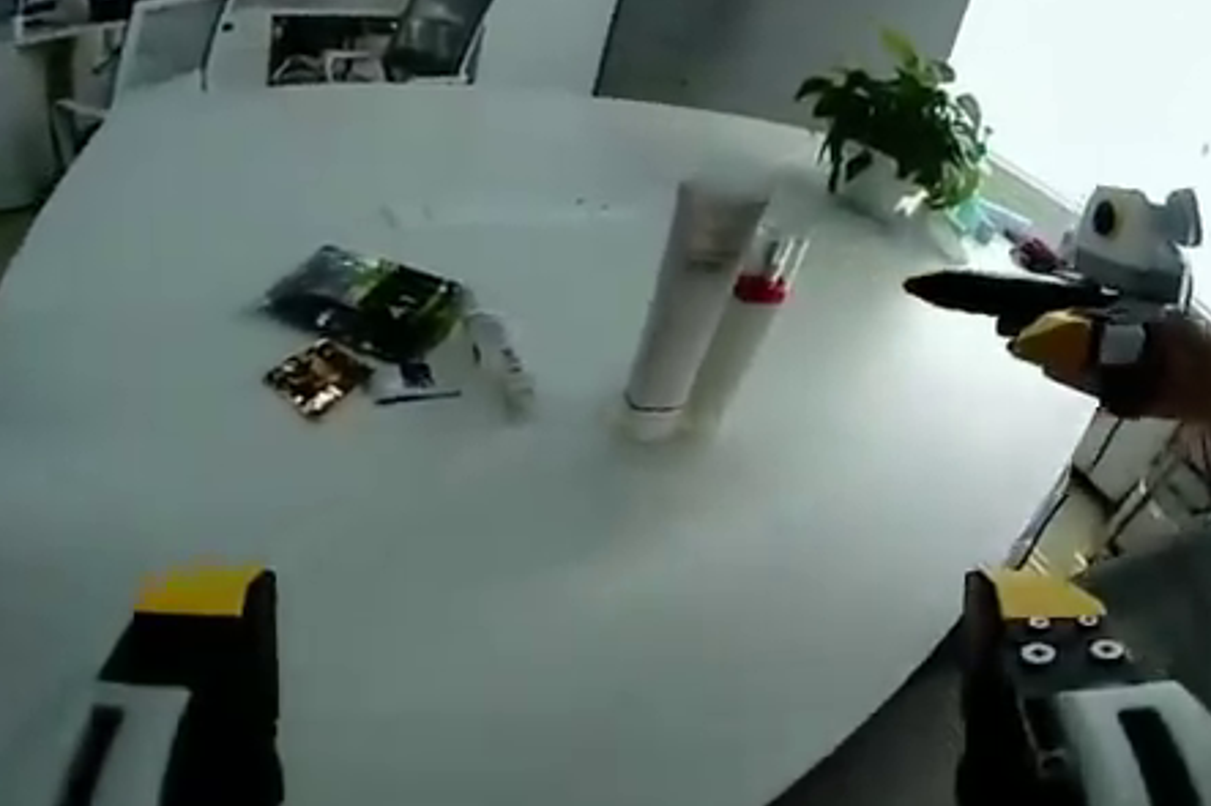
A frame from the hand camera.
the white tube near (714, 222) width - 4.2 cm
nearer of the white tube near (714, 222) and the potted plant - the white tube
